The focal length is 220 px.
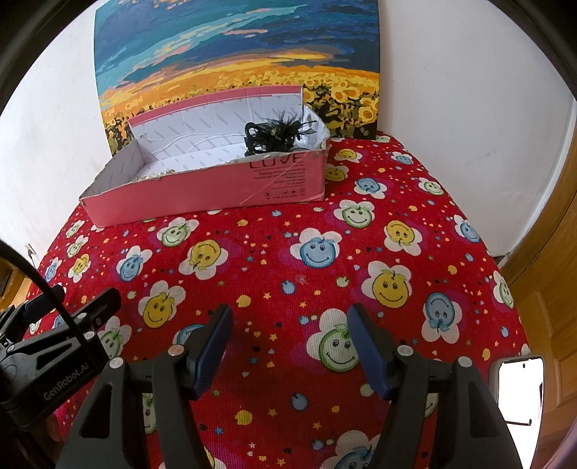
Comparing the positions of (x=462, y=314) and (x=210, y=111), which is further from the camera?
(x=210, y=111)

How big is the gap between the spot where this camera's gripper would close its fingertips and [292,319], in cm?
0.5

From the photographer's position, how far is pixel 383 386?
0.060 meters

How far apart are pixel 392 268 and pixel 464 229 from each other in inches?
4.17

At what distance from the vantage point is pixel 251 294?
0.142 metres

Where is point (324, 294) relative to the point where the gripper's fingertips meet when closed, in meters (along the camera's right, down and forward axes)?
(0.021, -0.008, 0.010)

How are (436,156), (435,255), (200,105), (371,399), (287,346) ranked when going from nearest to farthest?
(371,399)
(287,346)
(435,255)
(200,105)
(436,156)

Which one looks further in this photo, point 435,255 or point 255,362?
point 435,255

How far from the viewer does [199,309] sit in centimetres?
13.4

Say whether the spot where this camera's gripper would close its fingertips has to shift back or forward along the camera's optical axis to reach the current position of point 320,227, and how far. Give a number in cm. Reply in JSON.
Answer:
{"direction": "forward", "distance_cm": 4.9}

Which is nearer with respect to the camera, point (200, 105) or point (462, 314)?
point (462, 314)

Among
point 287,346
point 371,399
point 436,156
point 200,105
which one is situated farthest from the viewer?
point 436,156

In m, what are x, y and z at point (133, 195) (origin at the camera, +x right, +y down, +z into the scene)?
(-0.150, -0.052, 0.169)

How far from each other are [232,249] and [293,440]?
13.7cm

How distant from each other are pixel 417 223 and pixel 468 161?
16.05 inches

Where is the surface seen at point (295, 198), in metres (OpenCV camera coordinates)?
(0.005, -0.046, 0.196)

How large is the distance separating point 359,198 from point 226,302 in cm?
15.1

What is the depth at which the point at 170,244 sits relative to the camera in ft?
0.566

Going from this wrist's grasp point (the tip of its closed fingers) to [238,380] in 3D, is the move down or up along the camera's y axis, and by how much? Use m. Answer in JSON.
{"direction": "down", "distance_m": 0.034}

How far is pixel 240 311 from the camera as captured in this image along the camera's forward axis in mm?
133

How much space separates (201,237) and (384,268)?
0.483ft

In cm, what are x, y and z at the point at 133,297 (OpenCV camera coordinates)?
(-12.2, 3.7, 13.9)

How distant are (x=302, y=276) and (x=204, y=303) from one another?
2.69 inches

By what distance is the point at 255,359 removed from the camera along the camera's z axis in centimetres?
11.2

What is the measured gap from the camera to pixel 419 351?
10.6cm

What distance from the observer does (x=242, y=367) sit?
10.9 centimetres

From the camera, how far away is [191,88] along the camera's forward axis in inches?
9.80
